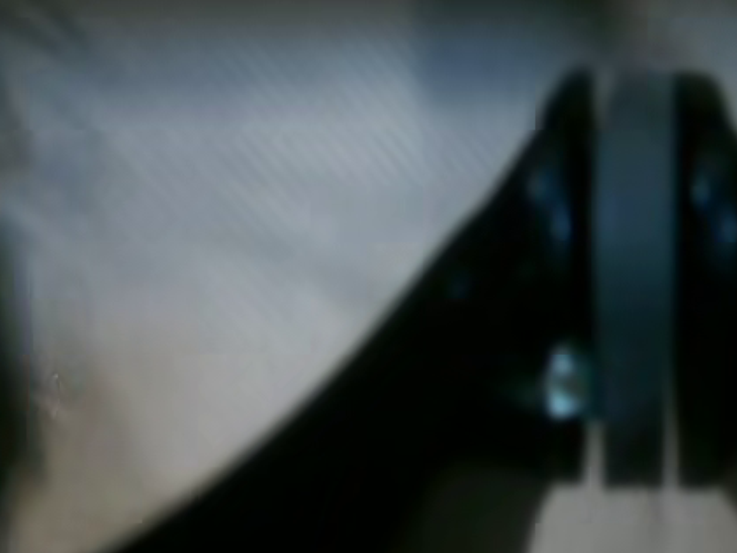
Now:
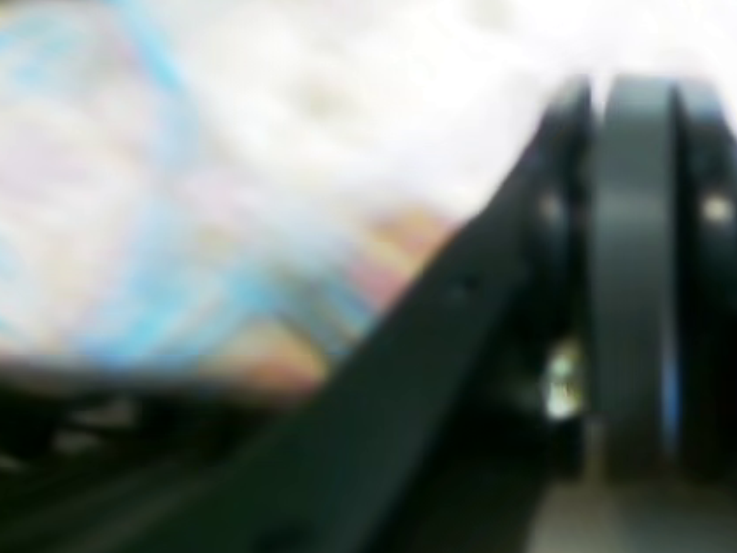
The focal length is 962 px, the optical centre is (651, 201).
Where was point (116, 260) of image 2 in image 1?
out of view
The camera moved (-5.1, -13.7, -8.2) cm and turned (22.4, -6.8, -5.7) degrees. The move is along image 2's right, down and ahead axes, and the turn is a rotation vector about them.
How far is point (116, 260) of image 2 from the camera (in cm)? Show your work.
Same point in image 1: out of view, so can't triangulate
Estimated depth ≈ 15.4 cm
